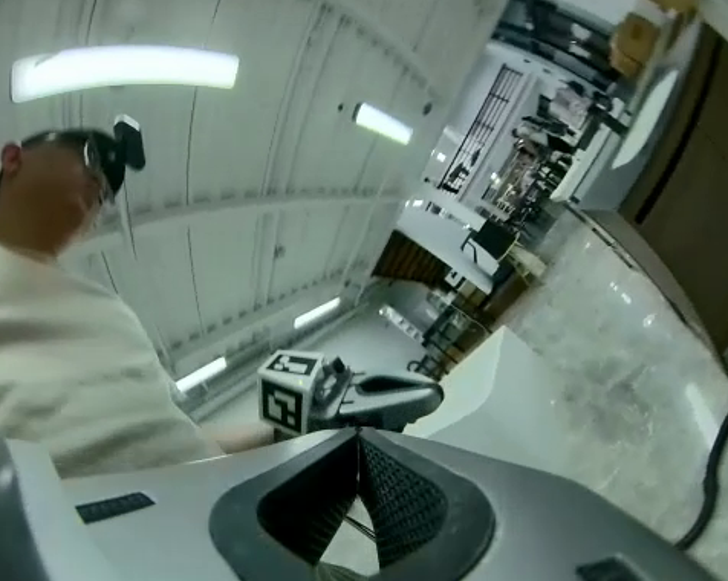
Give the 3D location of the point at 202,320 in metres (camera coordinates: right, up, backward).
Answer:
(-1.916, -0.318, -2.383)

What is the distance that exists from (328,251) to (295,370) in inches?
125.78

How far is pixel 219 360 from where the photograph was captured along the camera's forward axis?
259.1cm

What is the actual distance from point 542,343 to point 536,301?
3.968 feet

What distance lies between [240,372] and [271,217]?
2.478m

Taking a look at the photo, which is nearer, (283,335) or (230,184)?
(230,184)

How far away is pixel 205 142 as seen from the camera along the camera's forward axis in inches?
53.43

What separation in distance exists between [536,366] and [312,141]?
8.348 feet

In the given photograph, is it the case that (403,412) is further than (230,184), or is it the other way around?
(230,184)

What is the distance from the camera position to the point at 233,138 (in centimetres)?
147.7

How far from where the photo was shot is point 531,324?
2.449 m

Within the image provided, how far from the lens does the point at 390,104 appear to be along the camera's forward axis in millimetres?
2210

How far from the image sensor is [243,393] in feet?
10.620

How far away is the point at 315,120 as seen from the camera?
6.034ft

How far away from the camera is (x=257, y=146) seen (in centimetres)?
165.9

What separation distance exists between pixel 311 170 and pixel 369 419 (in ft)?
8.050

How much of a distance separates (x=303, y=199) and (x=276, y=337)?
228.6cm

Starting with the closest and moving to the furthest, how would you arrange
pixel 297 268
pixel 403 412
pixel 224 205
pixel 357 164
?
pixel 403 412 → pixel 224 205 → pixel 357 164 → pixel 297 268

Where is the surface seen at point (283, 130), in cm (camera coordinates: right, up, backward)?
(-65.8, 136.6, -171.8)

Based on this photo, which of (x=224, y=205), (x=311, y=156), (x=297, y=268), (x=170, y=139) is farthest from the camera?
(x=297, y=268)

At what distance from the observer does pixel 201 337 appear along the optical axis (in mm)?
2469

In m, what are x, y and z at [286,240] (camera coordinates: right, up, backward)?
(-0.901, 0.596, -2.630)
